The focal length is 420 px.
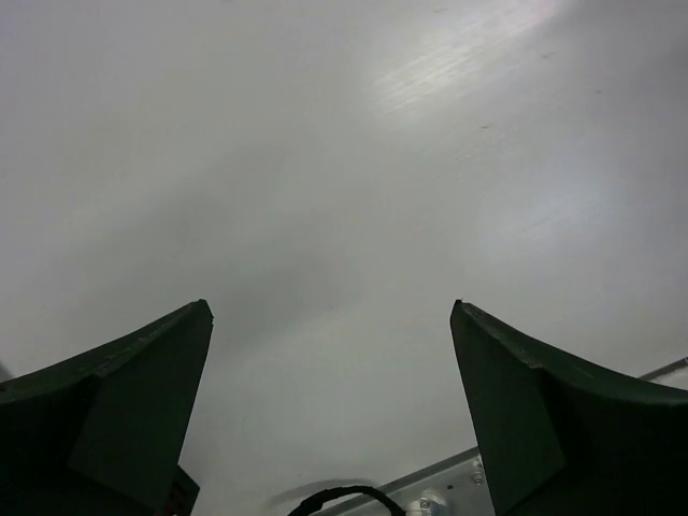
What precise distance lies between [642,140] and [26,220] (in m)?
0.519

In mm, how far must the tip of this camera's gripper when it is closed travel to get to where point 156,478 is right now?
71

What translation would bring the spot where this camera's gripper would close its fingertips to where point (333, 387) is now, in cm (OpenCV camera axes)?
(-0.7, 10.6, 25.9)

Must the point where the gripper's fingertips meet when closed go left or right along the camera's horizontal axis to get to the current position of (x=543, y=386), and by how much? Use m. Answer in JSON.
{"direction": "right", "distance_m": 0.044}

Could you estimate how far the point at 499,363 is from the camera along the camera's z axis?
10.4cm

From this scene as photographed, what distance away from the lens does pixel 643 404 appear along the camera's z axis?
0.054 meters

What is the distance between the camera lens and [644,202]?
1.176 feet

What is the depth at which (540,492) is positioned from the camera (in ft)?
0.273

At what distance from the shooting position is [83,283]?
372 millimetres

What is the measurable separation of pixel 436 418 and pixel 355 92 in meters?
0.316

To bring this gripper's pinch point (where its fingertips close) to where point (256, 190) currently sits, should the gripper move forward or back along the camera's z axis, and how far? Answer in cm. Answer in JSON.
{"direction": "forward", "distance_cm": 20.1}

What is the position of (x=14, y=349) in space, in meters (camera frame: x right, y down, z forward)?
(-0.312, 0.085, 0.390)

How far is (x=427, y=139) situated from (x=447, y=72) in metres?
0.052

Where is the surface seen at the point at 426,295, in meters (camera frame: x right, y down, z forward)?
(0.070, 0.033, 0.381)

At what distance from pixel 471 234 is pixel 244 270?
0.657 ft

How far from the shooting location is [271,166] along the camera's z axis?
1.129 feet

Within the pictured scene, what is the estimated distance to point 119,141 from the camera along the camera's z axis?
0.336m

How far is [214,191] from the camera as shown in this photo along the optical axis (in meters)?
0.350

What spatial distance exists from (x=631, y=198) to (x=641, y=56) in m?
0.112

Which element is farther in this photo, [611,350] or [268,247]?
[611,350]

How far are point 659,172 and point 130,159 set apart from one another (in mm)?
439

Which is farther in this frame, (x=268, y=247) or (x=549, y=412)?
(x=268, y=247)

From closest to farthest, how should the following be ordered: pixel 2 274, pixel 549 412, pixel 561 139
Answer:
pixel 549 412 → pixel 561 139 → pixel 2 274

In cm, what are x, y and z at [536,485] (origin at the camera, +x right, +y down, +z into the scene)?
(3.8, 4.6, 8.4)

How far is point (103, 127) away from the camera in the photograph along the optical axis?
333 millimetres

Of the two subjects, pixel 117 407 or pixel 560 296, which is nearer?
pixel 117 407

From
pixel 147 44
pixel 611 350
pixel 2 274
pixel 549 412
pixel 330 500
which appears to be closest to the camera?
pixel 549 412
